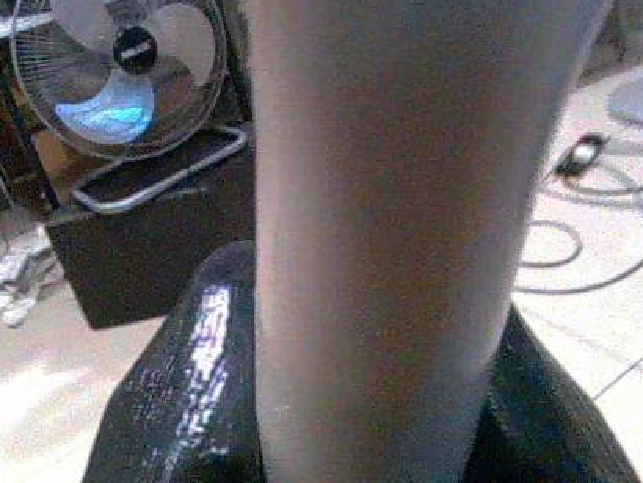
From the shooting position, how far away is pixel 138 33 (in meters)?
1.158

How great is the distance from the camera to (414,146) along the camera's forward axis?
0.061 metres

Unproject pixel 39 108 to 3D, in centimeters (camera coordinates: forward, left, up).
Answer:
(113.8, 51.7, 24.3)

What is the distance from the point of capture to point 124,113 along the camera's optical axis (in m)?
1.199

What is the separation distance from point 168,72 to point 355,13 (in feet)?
4.115

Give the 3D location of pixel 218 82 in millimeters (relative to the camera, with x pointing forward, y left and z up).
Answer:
(1310, 214, 331)

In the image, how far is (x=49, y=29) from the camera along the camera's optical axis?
3.588 feet

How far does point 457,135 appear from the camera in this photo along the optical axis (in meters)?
0.061

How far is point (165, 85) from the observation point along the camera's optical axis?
1239 millimetres

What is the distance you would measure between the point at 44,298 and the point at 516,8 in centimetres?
162.8

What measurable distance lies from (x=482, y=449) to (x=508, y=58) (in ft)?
0.117

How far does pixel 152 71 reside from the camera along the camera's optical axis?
1.211 m

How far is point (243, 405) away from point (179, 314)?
0.76 inches

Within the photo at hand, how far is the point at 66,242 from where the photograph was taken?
126.4cm

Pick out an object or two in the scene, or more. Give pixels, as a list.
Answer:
- broom handle [402,225]
